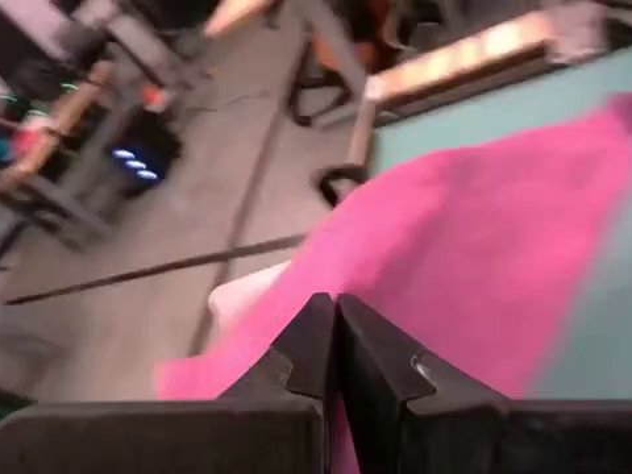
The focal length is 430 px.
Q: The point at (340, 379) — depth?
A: 0.09 m
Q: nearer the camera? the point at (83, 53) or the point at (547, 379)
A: The point at (547, 379)
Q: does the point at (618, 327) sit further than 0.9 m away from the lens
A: No
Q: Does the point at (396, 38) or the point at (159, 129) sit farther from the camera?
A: The point at (159, 129)
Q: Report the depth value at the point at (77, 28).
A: 3.44 m
